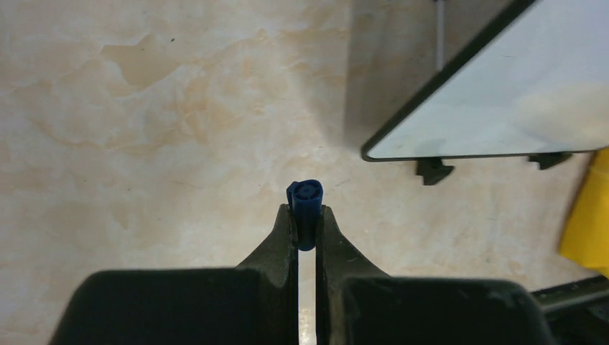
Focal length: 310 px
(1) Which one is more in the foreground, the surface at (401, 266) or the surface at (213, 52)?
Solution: The surface at (213, 52)
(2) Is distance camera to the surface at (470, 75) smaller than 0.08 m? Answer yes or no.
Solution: No
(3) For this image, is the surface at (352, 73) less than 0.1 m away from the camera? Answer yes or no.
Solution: No
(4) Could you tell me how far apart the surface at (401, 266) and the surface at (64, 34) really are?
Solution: ~0.319 m
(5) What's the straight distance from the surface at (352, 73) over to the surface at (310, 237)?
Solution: ~0.176 m
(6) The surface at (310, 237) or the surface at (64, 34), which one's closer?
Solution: The surface at (310, 237)
